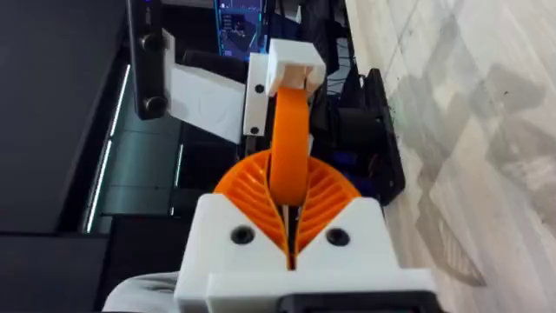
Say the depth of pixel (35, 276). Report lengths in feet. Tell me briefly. Roughly 6.7 feet.
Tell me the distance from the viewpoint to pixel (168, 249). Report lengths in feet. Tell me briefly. About 6.0 feet.
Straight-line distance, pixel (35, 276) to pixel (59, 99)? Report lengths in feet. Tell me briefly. Around 4.5 feet, point to point.
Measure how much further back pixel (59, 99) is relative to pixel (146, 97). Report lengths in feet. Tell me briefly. About 7.5 feet further away.
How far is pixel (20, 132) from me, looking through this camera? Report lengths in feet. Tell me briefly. 8.1 feet.
